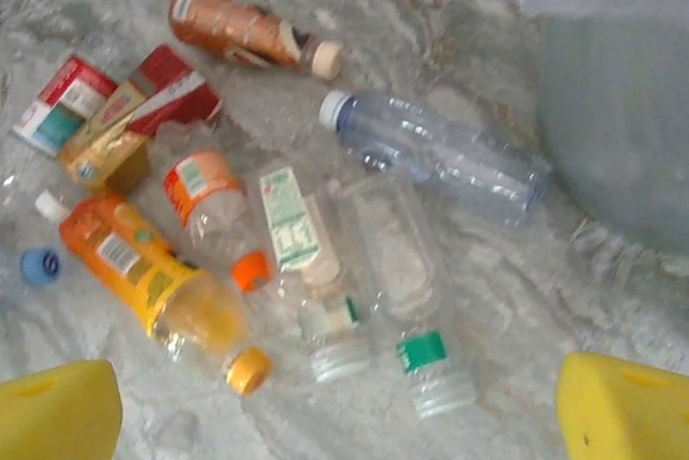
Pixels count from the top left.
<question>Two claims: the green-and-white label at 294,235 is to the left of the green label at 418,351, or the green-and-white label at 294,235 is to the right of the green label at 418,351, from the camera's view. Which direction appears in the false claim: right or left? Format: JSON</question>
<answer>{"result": "right"}</answer>
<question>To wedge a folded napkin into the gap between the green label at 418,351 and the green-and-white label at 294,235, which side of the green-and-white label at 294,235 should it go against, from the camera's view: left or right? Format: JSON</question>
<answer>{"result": "right"}</answer>
